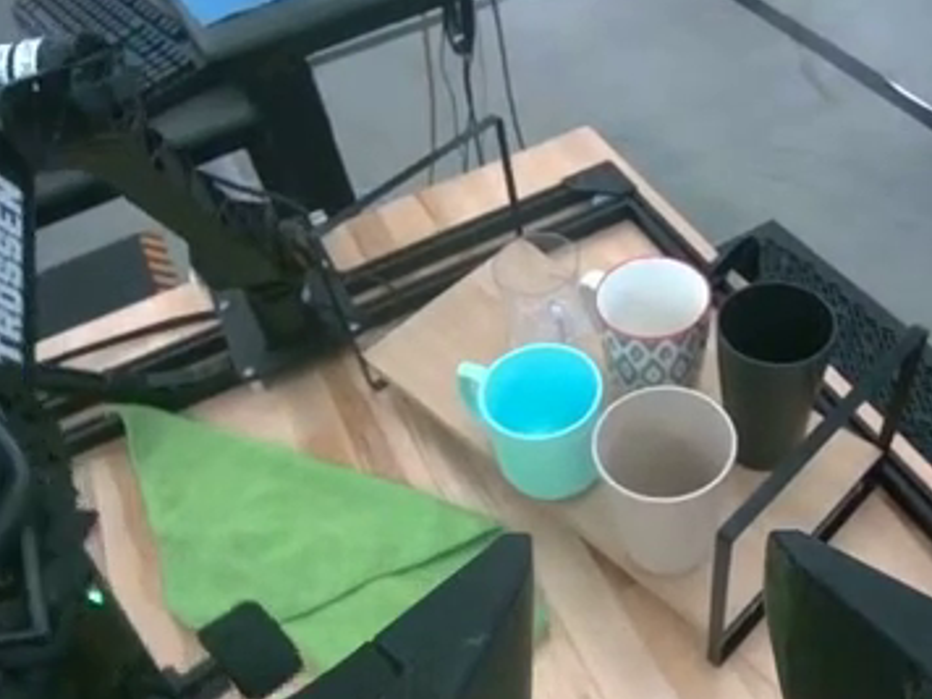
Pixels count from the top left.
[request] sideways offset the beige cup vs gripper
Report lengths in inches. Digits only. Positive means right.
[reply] +2.1
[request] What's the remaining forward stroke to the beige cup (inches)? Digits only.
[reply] 16.5
